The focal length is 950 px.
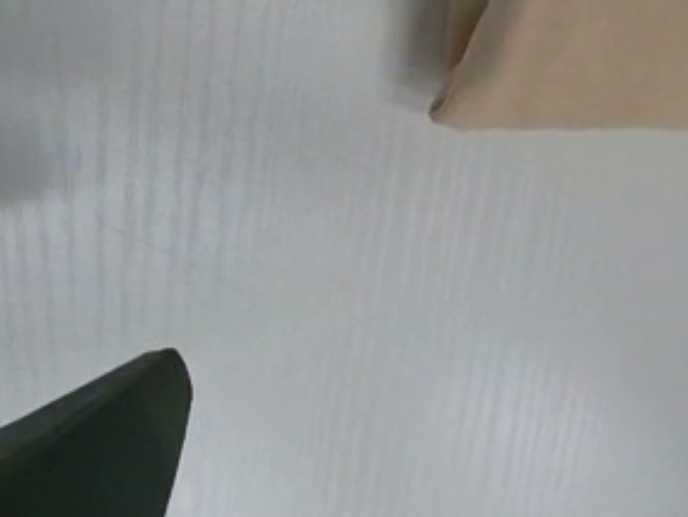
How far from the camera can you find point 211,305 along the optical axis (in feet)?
0.670

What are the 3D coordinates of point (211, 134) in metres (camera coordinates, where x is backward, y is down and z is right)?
(-0.188, -0.024, -0.026)

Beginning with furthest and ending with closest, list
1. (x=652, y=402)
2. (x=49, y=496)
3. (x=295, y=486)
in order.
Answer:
(x=652, y=402) > (x=295, y=486) > (x=49, y=496)

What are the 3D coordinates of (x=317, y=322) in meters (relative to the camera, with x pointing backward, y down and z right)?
(-0.219, 0.015, -0.006)

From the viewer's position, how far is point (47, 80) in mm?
170

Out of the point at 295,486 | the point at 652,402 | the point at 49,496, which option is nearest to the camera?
the point at 49,496

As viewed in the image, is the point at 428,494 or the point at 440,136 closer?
the point at 440,136

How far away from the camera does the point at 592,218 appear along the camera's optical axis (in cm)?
24.5

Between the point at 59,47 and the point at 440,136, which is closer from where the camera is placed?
the point at 59,47

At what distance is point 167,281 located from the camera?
7.76 inches

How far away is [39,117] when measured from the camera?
0.172m

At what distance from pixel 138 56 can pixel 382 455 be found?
123 millimetres

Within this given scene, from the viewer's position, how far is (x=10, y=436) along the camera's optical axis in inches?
4.35

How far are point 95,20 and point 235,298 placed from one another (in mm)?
65

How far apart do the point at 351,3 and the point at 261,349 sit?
0.257ft

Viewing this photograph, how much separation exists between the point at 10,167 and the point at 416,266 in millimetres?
93

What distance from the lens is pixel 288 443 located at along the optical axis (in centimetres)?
23.1

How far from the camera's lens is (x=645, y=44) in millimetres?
195

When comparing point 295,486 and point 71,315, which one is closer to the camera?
point 71,315

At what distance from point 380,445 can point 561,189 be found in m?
0.081

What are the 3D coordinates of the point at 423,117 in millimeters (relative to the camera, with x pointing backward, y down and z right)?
(-208, -31, 17)

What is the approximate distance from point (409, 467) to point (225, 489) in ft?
0.172

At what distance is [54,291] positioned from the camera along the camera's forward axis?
18.7 centimetres
